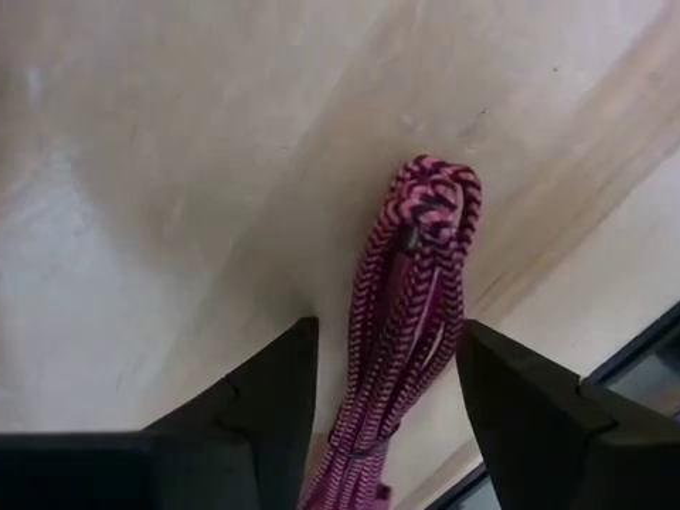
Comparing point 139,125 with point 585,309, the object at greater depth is point 585,309.
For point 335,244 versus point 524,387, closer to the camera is point 524,387.
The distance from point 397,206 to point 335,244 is 15 mm.
